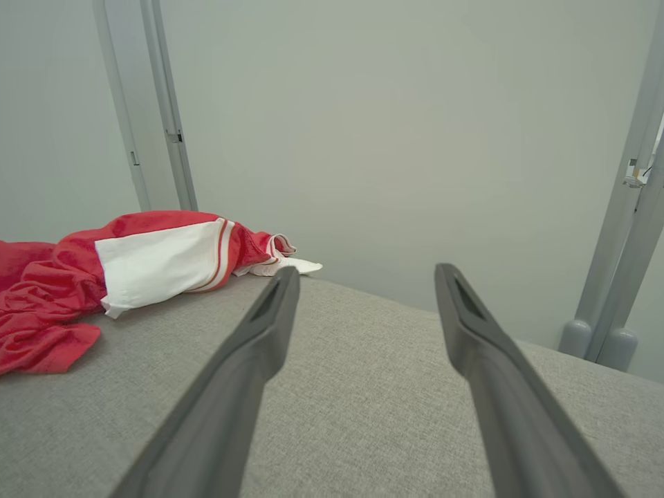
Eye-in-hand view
[request] What's the depth to the garment at (51,290), in inches?
[reply] From the viewpoint of this photo, the garment at (51,290) is 12.8 inches away.
[request] Which is farther away in this picture, pixel (79,84) or pixel (617,71)?
[reply] Of pixel (79,84) and pixel (617,71), the more distant from the viewpoint is pixel (79,84).
[request] Need to know how much deeper pixel (514,129) is than pixel (120,440). Give it in inches.
[reply] Taking pixel (120,440) as the reference, pixel (514,129) is farther away by 10.9 inches.
[request] the depth at pixel (10,208), in inches?
[reply] From where the picture was taken, pixel (10,208) is about 26.4 inches away.
[request] Depth of pixel (630,25) from the viewer, in inches?
[reply] Pixel (630,25) has a depth from the camera of 15.0 inches.
[request] What's the depth to pixel (286,16), in inches?
[reply] In camera coordinates, pixel (286,16) has a depth of 25.5 inches.
[request] How far is the garment at (51,290) away from pixel (514,129), in inches?
[reply] In the real scene, the garment at (51,290) and pixel (514,129) are separated by 23.8 inches, point to point.
[request] Tell me the distance between pixel (10,208) and pixel (286,16). Give it in inches.
[reply] The 3D distance between pixel (10,208) and pixel (286,16) comes to 25.5 inches.
